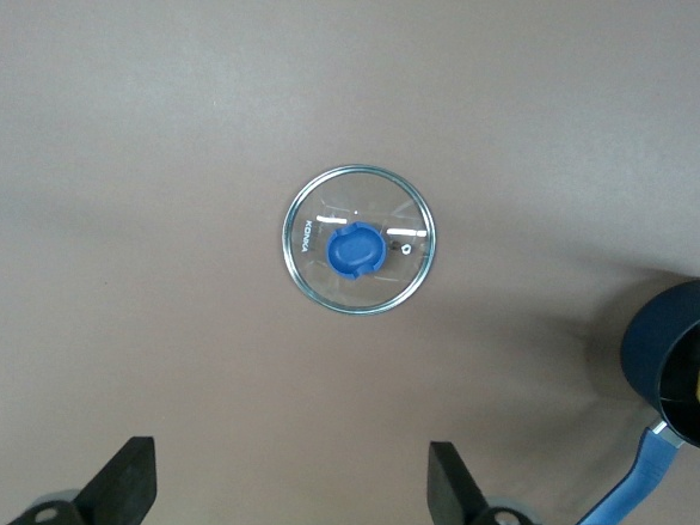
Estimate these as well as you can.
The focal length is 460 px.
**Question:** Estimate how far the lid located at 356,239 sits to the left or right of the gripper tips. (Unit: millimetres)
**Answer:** 46 mm to the right.

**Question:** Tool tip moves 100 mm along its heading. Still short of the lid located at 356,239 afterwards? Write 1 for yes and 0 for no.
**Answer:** 1

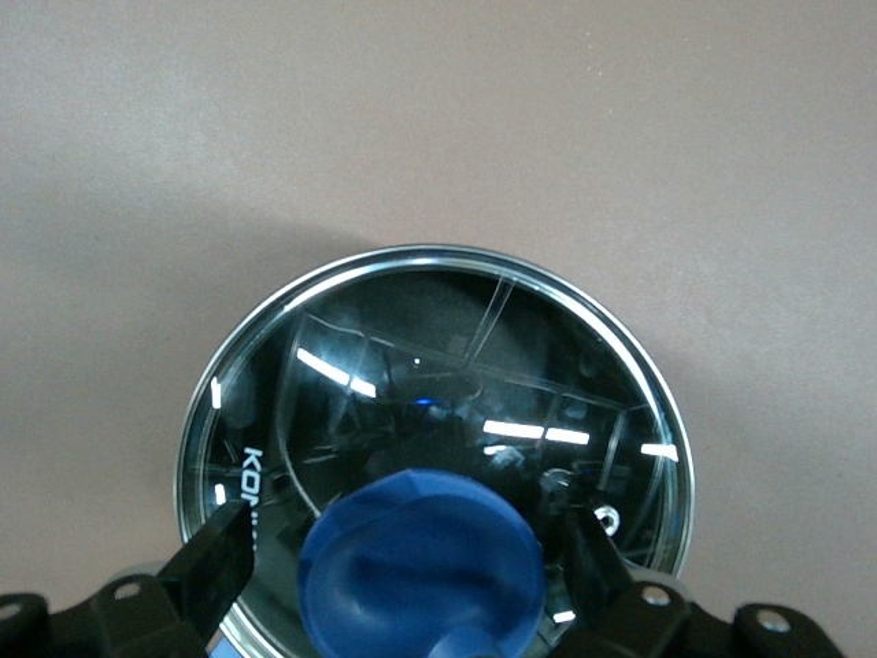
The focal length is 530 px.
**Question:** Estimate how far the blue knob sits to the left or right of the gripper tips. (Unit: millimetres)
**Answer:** 4 mm to the right.

